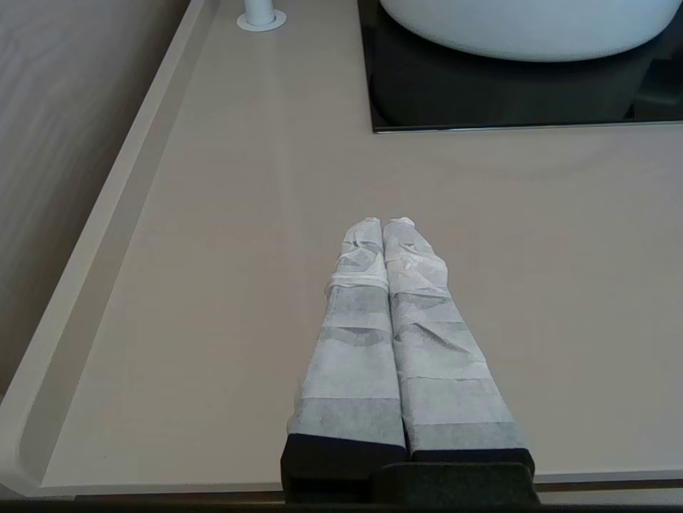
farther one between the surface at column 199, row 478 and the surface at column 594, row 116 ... surface at column 594, row 116
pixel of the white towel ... White towel not found.
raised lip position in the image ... column 92, row 271
